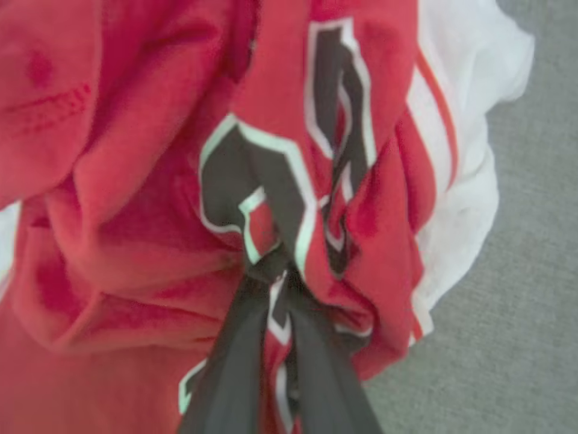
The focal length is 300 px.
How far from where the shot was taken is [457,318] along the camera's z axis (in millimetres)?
104

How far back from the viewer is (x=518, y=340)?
102 mm

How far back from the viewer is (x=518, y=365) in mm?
101

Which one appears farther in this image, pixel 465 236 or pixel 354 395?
pixel 465 236

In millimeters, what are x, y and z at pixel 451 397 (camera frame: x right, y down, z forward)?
(55, 62, 102)

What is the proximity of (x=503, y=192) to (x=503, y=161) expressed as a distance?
12 mm

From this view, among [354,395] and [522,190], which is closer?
[354,395]

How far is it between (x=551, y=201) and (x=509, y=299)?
0.040 metres

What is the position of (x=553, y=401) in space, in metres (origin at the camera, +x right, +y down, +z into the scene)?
(0.091, 0.063, 0.099)

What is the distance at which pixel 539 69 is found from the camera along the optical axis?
11.7 centimetres

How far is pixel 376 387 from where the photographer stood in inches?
4.08

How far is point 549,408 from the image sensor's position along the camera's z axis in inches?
3.89

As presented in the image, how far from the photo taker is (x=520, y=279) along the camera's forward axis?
0.104 meters

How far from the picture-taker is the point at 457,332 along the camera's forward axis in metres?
0.104

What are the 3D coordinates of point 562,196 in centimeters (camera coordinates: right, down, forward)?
(10.1, -0.7, 10.8)

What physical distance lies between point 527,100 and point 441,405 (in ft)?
0.392

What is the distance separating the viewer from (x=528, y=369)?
101 millimetres

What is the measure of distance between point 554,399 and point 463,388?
0.031 m

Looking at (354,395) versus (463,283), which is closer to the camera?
(354,395)

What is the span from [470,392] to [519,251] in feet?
0.170
